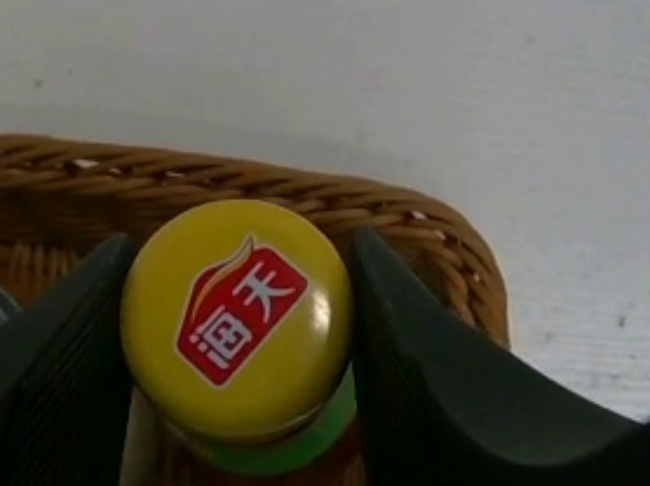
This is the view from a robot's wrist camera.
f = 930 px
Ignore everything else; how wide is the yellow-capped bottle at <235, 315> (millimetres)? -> Around 30mm, I'd say.
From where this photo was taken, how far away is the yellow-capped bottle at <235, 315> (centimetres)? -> 11.9cm, roughly.
